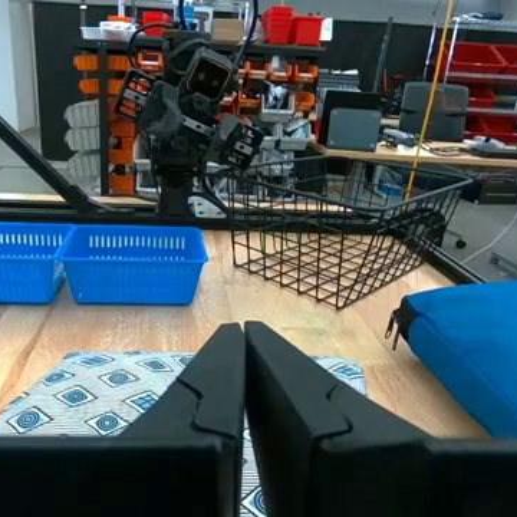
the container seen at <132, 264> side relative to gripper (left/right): Left.
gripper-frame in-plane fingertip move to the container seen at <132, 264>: 76 millimeters to the left, 115 millimeters down.
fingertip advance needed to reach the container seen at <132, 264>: 343 millimeters.
